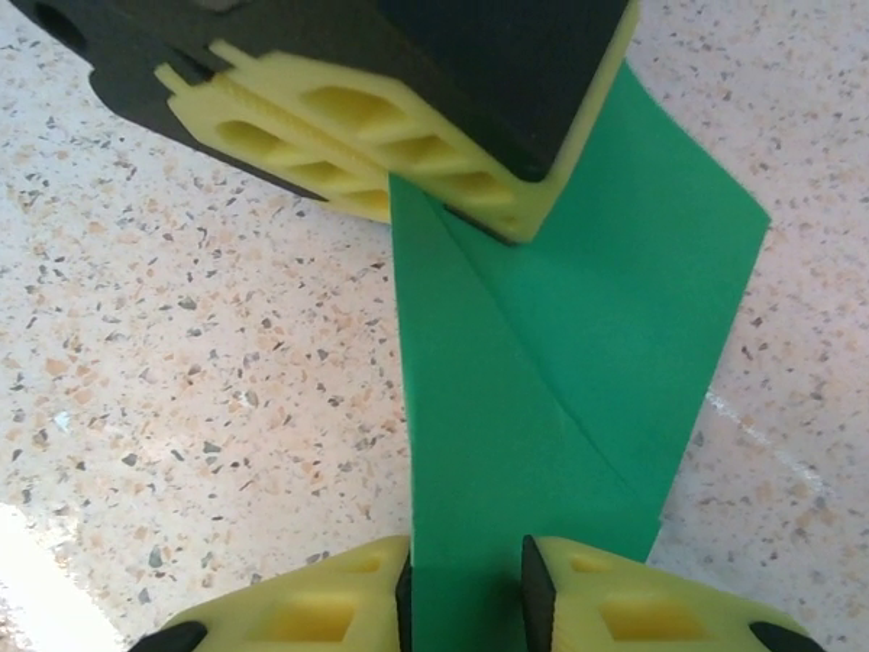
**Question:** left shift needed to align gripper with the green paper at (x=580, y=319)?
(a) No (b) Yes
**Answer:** a

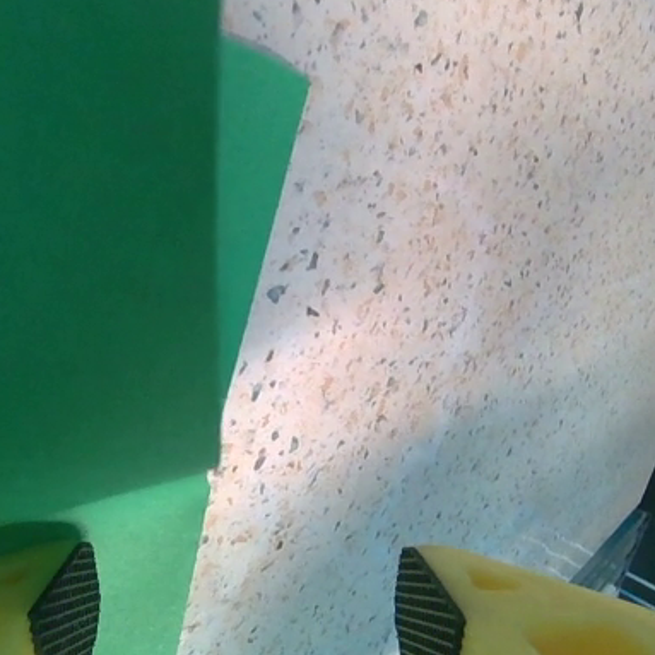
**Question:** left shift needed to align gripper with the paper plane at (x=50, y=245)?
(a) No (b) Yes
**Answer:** b

